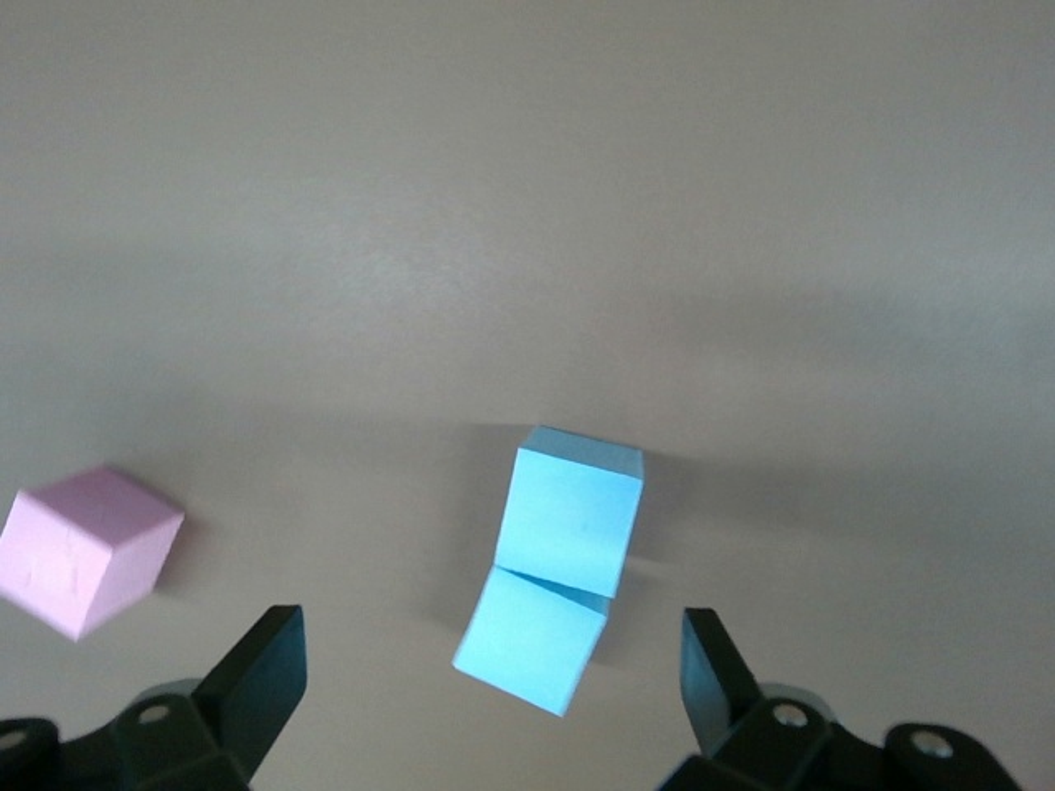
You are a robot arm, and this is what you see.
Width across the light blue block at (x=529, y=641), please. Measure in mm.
60 mm
